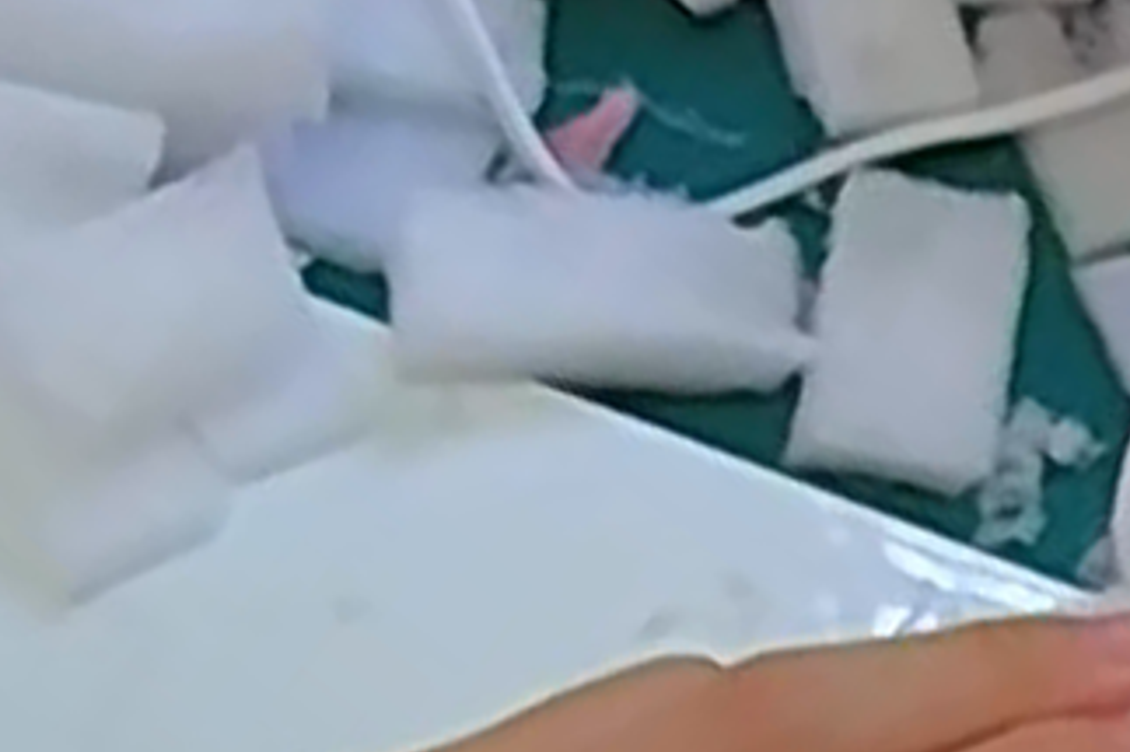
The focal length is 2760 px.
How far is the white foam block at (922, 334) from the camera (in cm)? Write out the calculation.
Endpoints: (934, 181), (879, 482)
Physical size ~ 5.1 cm
Size in the image = sqrt((934 - 879)**2 + (482 - 181)**2) = 306 px
Depth = focal length * physical size / size in the image = 2760 * 5.1 / 306 = 46.0 cm
